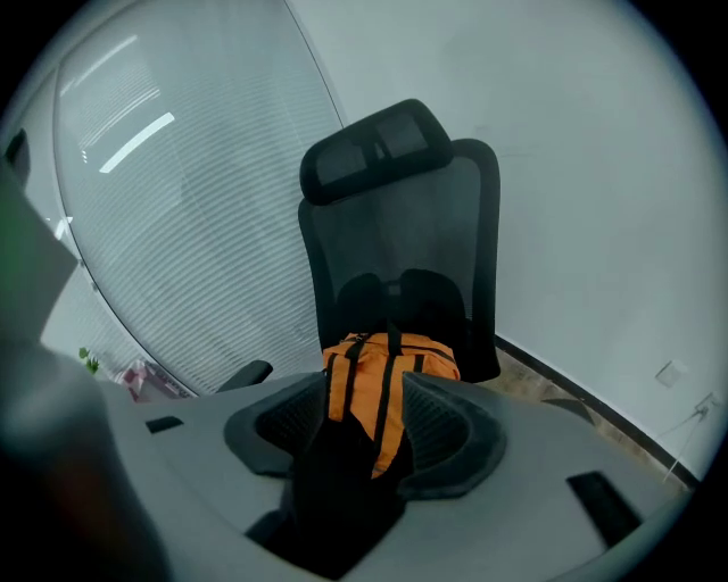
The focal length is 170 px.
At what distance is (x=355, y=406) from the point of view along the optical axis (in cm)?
23.5

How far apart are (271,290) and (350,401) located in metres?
0.478

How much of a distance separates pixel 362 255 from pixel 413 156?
0.833ft

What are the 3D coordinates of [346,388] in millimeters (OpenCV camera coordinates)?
(-26, 156, 246)

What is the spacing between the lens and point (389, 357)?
22.2cm

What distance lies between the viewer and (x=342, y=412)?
0.247 metres

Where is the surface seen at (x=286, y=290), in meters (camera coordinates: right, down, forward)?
(-0.279, 0.008, 0.592)

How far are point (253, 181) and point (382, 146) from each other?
402mm

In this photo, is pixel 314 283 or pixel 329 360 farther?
pixel 314 283

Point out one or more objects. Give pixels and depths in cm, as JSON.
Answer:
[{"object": "bag", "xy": [393, 376], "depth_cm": 20.4}]

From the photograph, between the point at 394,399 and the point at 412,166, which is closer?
the point at 394,399

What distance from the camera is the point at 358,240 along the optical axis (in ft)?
1.390

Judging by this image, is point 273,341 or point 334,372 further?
point 273,341

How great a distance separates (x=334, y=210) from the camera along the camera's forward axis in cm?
44.5

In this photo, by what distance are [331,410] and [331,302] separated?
0.913 ft

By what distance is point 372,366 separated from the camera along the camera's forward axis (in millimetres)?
233

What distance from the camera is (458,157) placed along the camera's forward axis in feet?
0.951

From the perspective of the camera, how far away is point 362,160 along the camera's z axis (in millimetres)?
361
